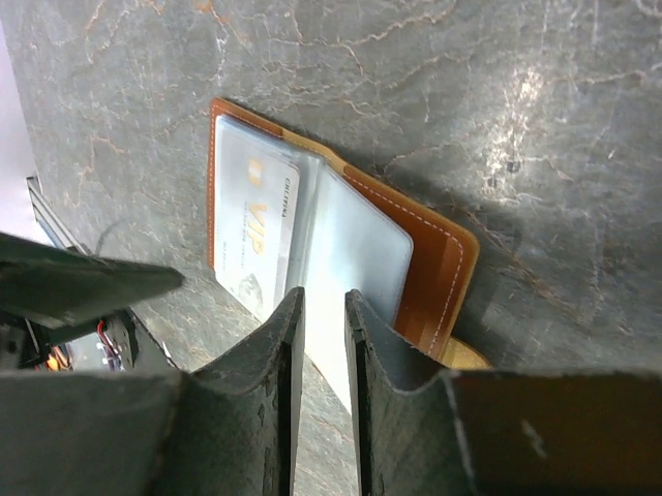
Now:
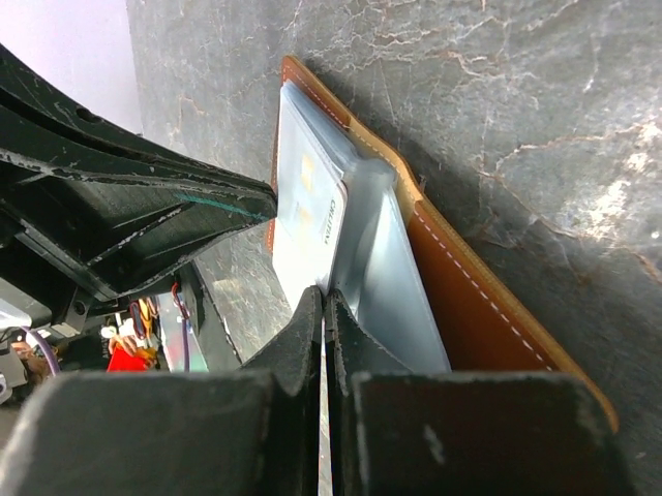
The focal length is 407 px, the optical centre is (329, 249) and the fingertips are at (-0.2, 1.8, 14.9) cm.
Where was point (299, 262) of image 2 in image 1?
[254, 253]
